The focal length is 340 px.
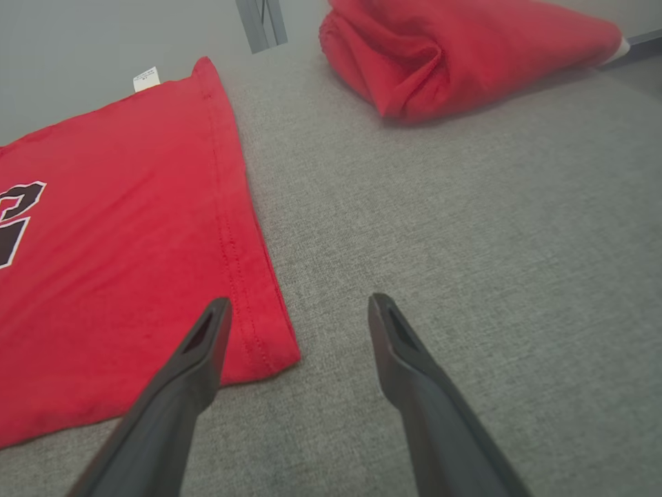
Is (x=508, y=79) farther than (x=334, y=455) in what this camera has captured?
Yes

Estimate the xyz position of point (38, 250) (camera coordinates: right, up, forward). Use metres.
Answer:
(-0.160, -0.001, 0.170)

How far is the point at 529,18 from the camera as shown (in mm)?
202

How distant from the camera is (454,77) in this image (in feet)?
0.592

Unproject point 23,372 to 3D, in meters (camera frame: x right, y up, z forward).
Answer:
(-0.126, -0.050, 0.122)

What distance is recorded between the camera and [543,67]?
19.9 centimetres

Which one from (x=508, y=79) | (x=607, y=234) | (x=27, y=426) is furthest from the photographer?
(x=508, y=79)

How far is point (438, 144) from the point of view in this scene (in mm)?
185

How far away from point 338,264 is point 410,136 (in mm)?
92

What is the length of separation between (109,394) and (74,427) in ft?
0.062

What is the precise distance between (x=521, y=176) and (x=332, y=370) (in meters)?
0.122

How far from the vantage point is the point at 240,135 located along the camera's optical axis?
0.221 m

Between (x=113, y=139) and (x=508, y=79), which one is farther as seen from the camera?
(x=113, y=139)

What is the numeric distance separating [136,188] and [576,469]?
230mm

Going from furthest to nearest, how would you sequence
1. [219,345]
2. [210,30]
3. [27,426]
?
[210,30] > [27,426] > [219,345]

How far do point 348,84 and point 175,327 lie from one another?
20.2cm

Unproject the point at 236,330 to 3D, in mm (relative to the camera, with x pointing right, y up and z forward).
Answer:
(-35, -31, 122)

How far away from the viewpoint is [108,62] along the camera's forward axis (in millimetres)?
559

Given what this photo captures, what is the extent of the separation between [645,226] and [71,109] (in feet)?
2.547

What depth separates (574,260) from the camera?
133 mm

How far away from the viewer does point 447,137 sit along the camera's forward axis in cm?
18.9

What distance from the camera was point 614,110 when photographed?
19.2 cm

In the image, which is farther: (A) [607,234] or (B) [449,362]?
(A) [607,234]
